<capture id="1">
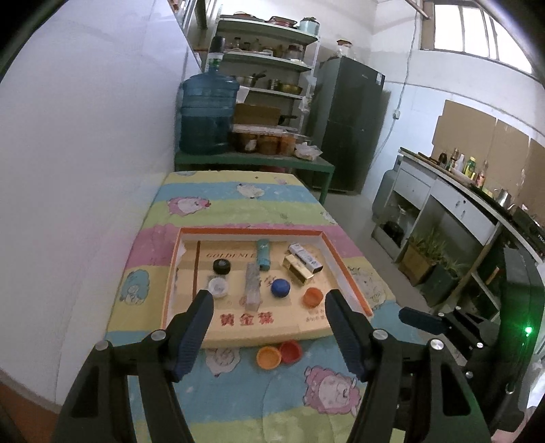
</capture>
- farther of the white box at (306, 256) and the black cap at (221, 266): The white box.
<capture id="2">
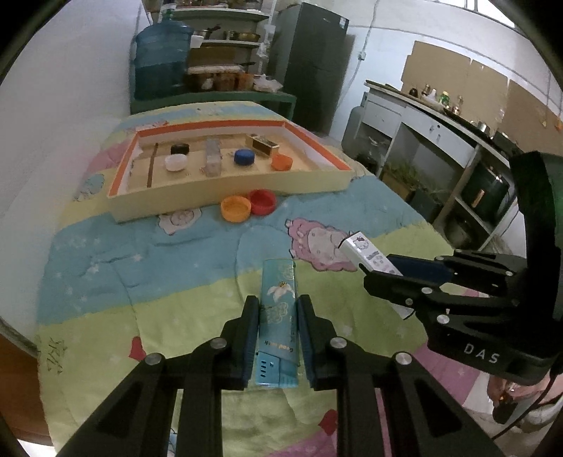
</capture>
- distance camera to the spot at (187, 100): 72.9cm.
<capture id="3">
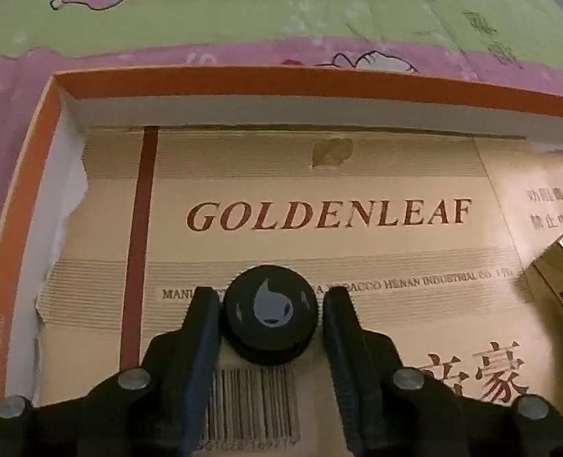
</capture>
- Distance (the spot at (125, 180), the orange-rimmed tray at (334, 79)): 9.0cm.
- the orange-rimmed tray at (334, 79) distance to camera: 15.4cm.
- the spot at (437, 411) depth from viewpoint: 7.1cm.
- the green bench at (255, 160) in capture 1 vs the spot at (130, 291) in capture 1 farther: The green bench at (255, 160) in capture 1.
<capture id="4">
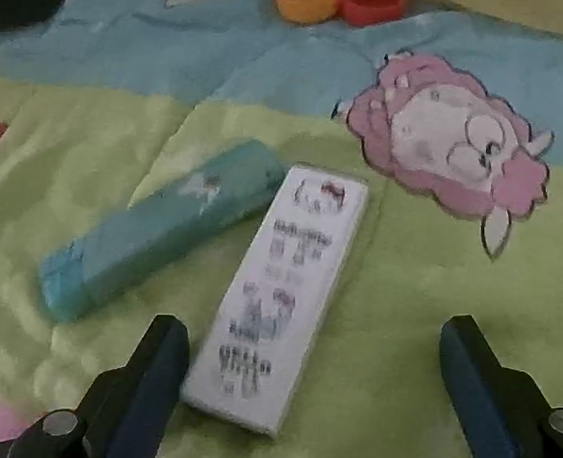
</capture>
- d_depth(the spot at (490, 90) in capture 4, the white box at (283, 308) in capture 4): 5.1cm.
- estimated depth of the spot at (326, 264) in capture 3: 14.3cm.
